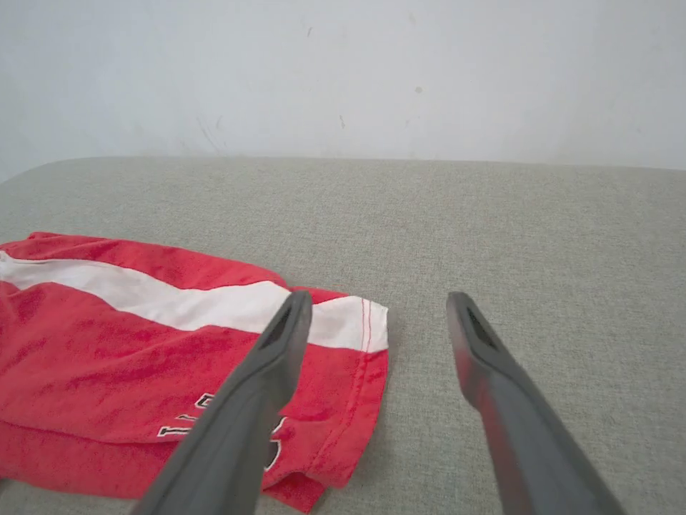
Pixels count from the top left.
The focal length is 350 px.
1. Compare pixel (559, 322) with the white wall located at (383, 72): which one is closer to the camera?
pixel (559, 322)
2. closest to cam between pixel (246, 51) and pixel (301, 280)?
pixel (301, 280)
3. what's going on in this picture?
a dark two-fingered gripper is held over a grey-green fabric-like surface, with a folded red and white cloth item on the left and a pale wall behind.
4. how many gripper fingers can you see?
there are two gripper fingers in view.
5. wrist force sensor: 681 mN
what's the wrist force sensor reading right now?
681 mN
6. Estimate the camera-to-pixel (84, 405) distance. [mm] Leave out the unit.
204
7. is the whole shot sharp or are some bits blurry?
the gripper fingers up close are blurry, while the cloth and surface look fairly sharp.
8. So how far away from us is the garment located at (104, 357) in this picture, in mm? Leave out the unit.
227
